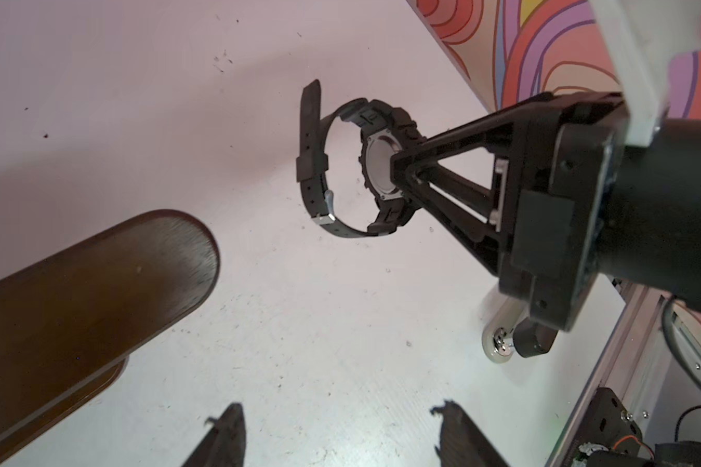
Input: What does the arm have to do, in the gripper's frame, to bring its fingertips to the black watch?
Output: 1.1 in right, 1.5 in up, 5.6 in forward
